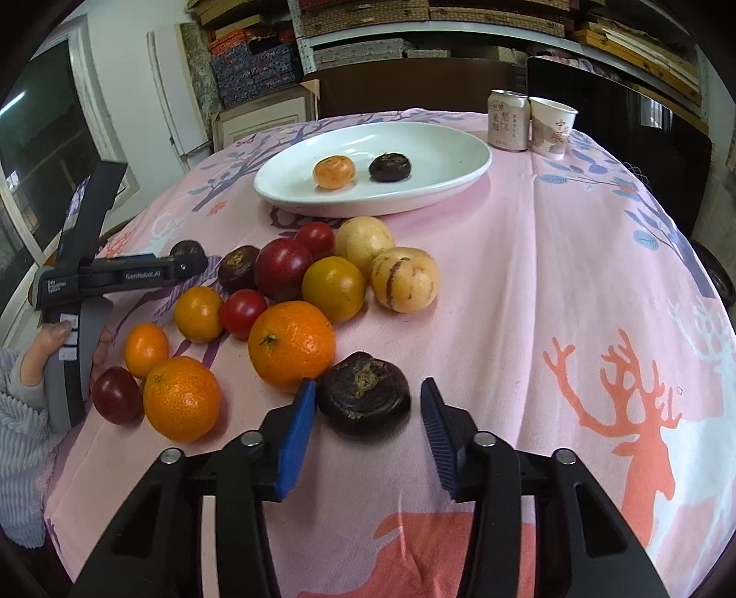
Camera distance of the paper cup at column 552, row 127?
26.2 cm.
How far is the white oval plate at column 437, row 152 from where the picture was taken?
30.5 cm.
What's nearer the camera in this picture, the drink can at column 508, row 120 or point column 566, row 382?
Point column 566, row 382.
What's the range from the camera to the dark chestnut-like fruit at column 390, row 167?
25.0 cm.
Which is the more faraway one, point column 248, row 97 or point column 283, row 147?
Point column 248, row 97.
Could you estimate how far point column 467, row 483 is from the camera?
6.2 cm.
Which lies at a shorter distance from the camera: point column 556, row 150 or point column 606, row 345?
Point column 606, row 345.
